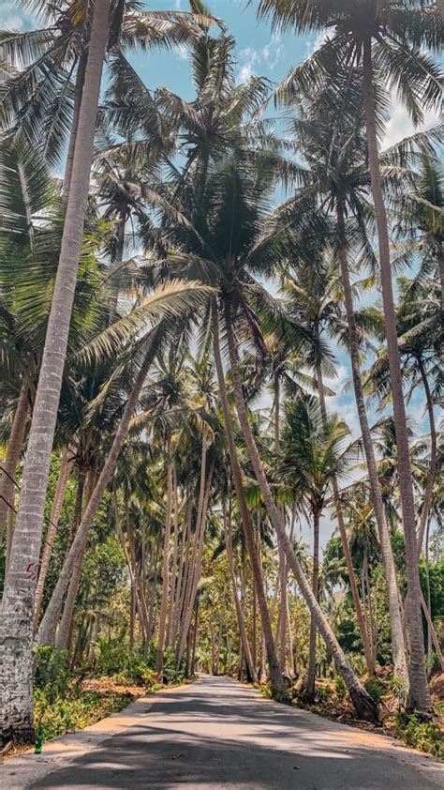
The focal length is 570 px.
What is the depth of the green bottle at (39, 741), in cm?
570.7
